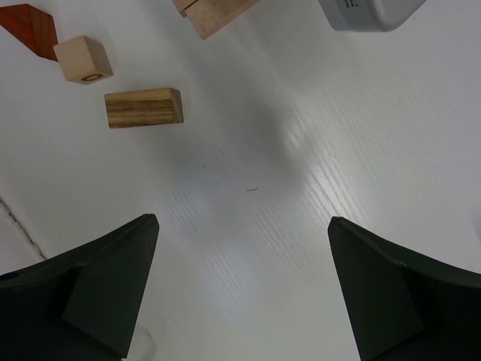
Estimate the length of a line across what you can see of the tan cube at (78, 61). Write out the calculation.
Real span ~ 4.0 cm
Edge pixels: (61, 68), (105, 52)
Span in pixels = sqrt((105 - 61)**2 + (68 - 52)**2) = 47 px
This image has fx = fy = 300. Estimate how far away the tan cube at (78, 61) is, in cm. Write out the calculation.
Depth = focal length * real span / span in pixels = 300 * 4.0 / 47 = 25.5 cm
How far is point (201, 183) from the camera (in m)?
0.290
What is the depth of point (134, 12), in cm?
26.4
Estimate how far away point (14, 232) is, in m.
0.314
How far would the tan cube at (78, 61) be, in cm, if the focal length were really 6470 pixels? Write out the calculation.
Depth = focal length * real span / span in pixels = 6470 * 4.0 / 47 = 550.6 cm
